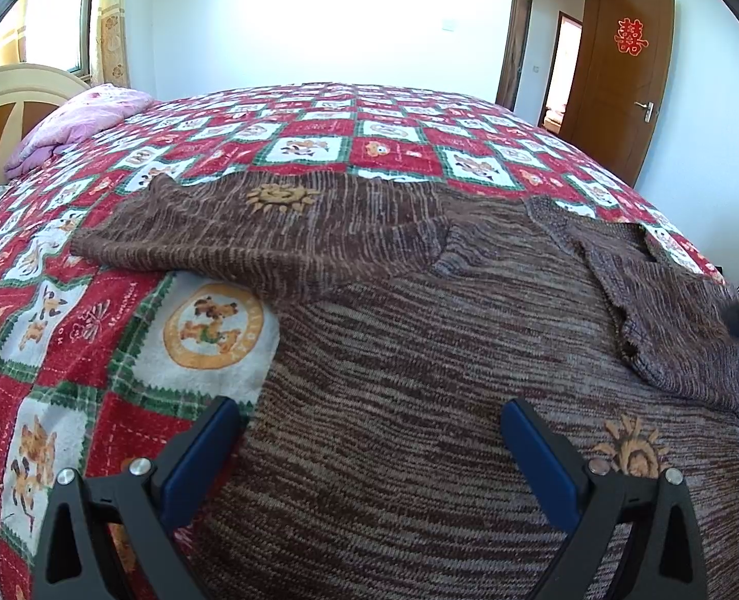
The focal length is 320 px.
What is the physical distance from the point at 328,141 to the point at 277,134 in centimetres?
8.4

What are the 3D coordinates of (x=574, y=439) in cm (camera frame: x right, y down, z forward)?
(8.3, 5.6, 9.7)

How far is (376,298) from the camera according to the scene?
0.464ft

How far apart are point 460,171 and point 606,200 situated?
0.227m

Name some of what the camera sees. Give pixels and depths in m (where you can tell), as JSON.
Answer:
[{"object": "red paper emblem", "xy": [630, 37]}, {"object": "knit", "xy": [675, 315]}, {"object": "orange sun-shaped motif", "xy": [281, 198], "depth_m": 0.210}]

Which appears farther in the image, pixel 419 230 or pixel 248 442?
pixel 419 230

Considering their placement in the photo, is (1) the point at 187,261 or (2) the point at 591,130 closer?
(1) the point at 187,261

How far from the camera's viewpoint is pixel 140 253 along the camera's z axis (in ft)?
0.497

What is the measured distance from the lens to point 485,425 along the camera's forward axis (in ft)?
0.337

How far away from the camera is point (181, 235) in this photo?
0.566 ft

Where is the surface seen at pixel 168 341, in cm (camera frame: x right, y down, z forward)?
(-9.2, 1.8, 12.1)

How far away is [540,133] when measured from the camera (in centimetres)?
59.7

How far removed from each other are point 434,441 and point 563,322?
101 millimetres

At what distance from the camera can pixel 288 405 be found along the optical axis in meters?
0.104

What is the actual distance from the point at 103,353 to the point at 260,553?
10.7 centimetres

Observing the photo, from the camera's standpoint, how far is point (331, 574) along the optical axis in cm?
6.3

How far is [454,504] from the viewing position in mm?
82

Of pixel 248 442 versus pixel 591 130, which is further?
pixel 591 130
